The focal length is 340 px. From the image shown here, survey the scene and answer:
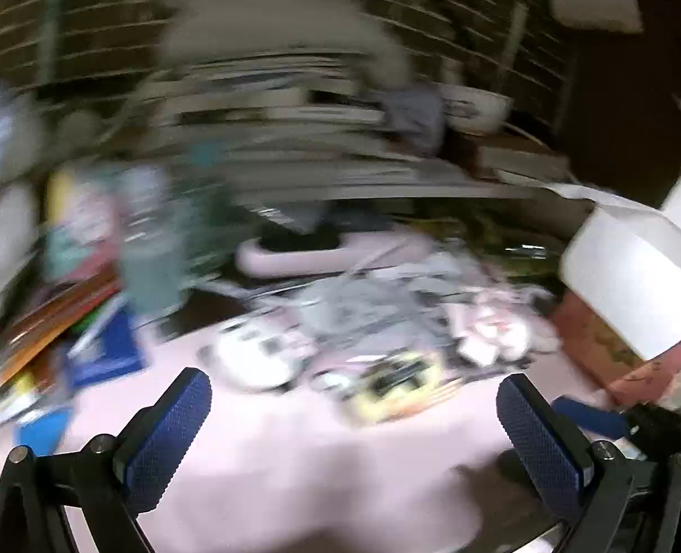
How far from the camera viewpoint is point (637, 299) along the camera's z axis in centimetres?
17.1

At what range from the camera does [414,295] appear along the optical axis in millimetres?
315

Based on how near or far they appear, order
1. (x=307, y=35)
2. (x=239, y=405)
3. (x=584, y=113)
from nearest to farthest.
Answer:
(x=239, y=405), (x=307, y=35), (x=584, y=113)

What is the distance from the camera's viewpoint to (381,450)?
174 mm

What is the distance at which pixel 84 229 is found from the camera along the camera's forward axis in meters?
0.215

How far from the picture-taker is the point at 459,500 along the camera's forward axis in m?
0.150

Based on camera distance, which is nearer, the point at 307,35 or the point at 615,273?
the point at 615,273

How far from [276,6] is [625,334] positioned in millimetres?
515

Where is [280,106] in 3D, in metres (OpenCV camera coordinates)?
(-0.065, -0.180, 0.329)

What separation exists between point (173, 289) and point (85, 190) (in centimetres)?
11.5

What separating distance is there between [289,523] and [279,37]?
0.475 meters

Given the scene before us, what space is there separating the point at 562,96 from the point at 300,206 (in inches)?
32.79

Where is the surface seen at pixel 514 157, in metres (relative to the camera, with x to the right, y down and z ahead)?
(0.218, -0.150, 0.373)

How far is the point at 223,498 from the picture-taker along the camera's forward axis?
13.4 centimetres

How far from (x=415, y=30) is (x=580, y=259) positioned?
58.0 centimetres

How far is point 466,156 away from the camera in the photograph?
1.273 feet

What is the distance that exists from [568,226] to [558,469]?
47.9cm

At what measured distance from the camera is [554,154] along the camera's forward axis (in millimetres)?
392

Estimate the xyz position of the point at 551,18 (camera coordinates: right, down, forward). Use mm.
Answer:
(534, -661, 561)

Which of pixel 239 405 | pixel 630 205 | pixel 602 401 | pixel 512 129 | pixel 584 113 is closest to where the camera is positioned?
pixel 239 405

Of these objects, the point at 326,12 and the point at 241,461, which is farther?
the point at 326,12

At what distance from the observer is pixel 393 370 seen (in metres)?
0.199
